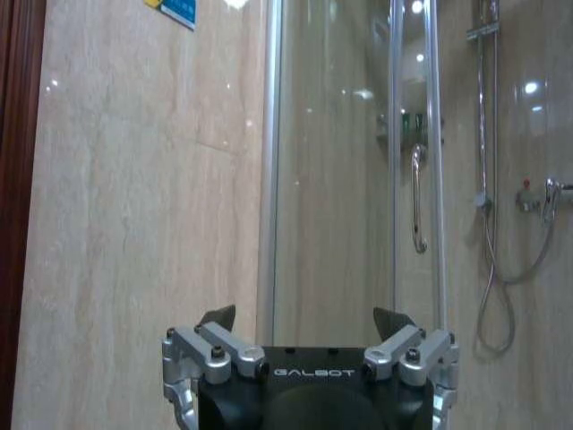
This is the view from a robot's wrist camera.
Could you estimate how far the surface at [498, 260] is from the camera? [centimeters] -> Approximately 106.4 centimeters
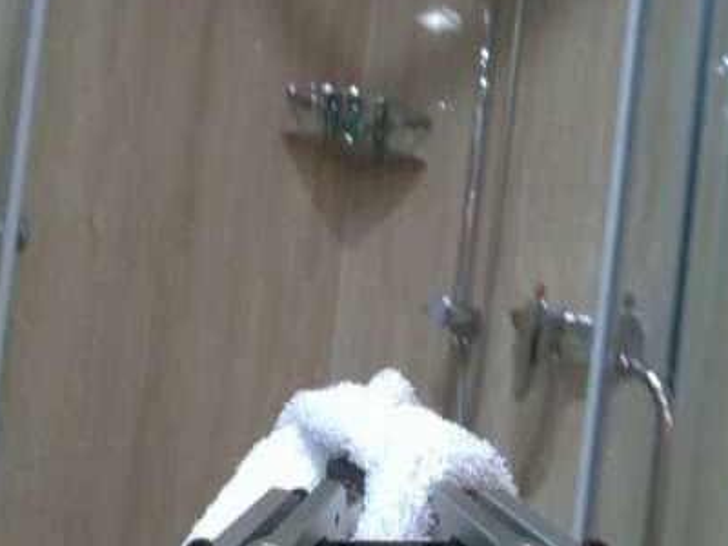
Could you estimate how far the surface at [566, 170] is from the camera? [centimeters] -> Approximately 96.8 centimeters
